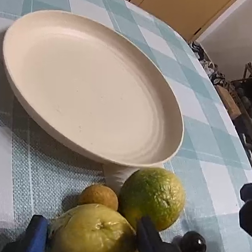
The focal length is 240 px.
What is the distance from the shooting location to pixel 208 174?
0.29 metres

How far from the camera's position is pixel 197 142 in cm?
31.3

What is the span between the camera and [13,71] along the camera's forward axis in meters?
0.17

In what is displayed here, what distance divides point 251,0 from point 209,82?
7.239 feet

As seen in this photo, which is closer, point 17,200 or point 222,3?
point 17,200

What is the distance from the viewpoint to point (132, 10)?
1.576 feet

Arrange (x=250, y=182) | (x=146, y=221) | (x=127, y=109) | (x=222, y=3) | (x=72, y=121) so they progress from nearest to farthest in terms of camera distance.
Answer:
(x=146, y=221), (x=72, y=121), (x=127, y=109), (x=250, y=182), (x=222, y=3)

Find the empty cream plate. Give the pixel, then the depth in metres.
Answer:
[92,86], 0.232 metres

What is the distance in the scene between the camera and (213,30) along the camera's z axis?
2.33 metres

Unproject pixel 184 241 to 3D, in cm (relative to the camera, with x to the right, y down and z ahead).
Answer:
(5.3, 9.7, 18.8)

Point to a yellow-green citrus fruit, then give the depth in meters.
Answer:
[93, 251], 0.098 meters

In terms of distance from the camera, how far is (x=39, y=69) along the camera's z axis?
0.20 metres

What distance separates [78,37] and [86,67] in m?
0.05

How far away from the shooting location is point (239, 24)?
2.08m

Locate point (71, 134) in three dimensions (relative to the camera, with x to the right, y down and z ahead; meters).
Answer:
(-0.041, 0.006, 0.182)

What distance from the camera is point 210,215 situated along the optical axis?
0.25 m

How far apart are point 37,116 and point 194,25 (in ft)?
8.24

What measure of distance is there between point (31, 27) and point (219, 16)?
2.51 meters

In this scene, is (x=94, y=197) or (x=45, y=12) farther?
(x=45, y=12)
